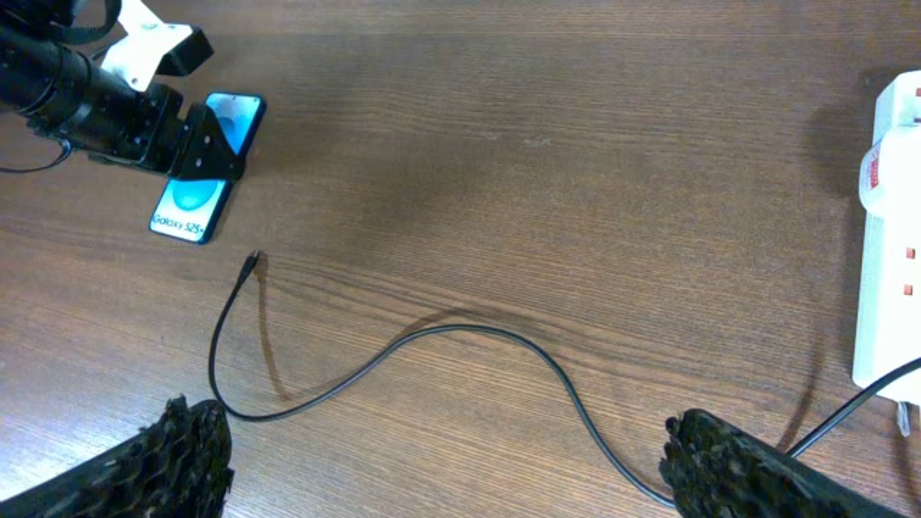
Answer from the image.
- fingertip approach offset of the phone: 36cm
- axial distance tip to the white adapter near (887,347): 15cm
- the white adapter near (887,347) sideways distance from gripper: Right 24cm
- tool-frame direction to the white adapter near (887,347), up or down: Down
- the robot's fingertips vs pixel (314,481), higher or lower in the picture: Higher
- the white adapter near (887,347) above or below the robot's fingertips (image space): Above
